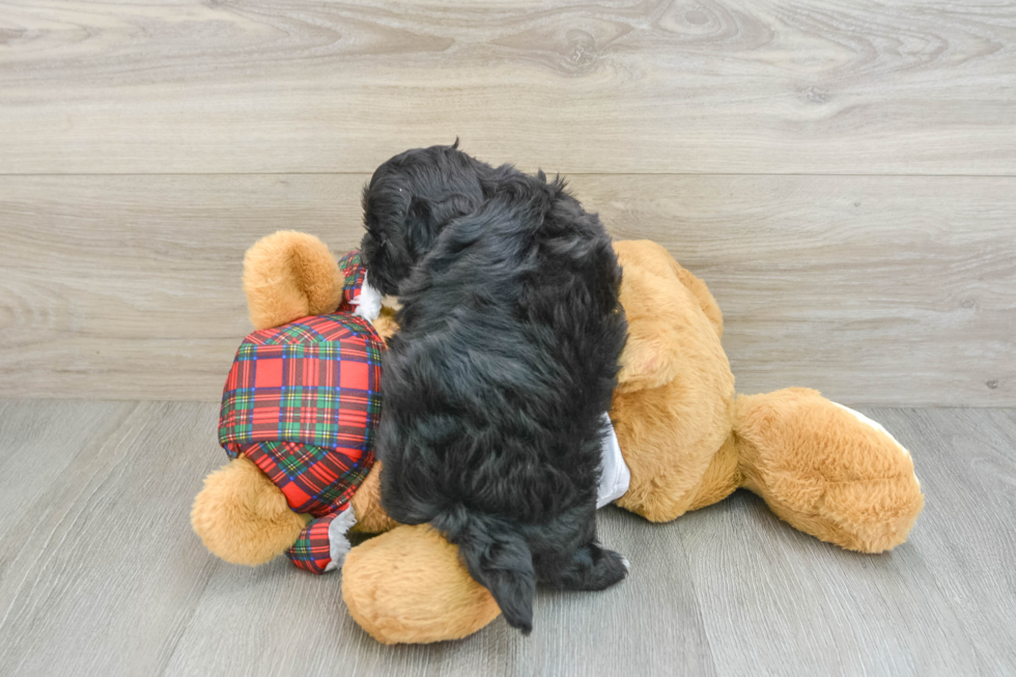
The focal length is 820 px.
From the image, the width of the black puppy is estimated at 14 cm.
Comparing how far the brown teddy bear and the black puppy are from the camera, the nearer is the black puppy.
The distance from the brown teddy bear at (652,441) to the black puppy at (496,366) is 15 cm.
